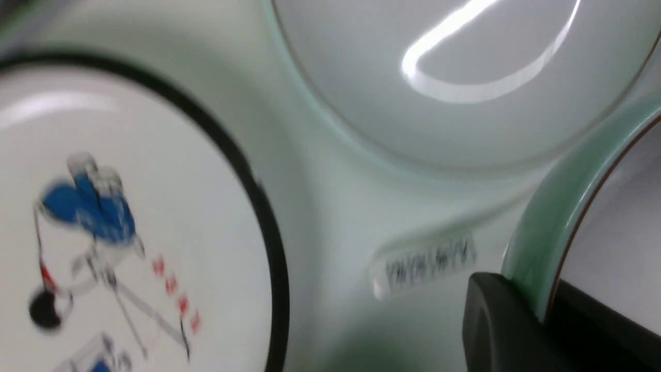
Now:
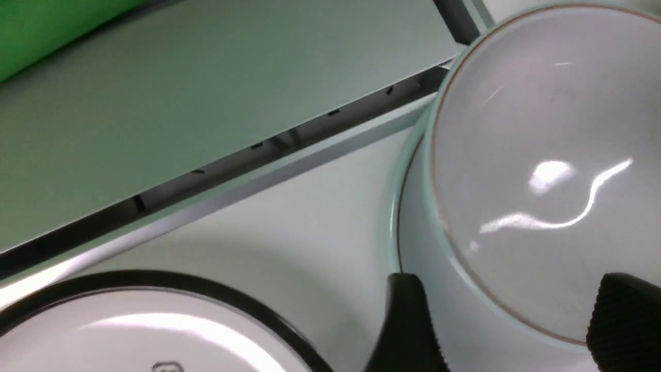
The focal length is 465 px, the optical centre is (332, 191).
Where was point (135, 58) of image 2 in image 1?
out of view
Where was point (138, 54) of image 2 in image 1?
out of view
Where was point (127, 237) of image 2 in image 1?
out of view
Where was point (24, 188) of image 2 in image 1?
out of view
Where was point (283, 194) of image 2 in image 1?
out of view
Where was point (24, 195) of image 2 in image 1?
out of view
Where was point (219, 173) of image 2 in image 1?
out of view
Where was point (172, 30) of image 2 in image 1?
out of view
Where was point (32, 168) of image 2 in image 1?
out of view
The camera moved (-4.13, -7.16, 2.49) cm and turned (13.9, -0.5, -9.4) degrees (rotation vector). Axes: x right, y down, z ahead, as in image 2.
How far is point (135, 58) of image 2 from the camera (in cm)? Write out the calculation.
Same point in image 1: out of view, so can't triangulate
Depth by eye ~ 19.9 cm
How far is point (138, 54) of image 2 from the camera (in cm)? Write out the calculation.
Same point in image 1: out of view, so can't triangulate
Depth by eye ~ 19.9 cm
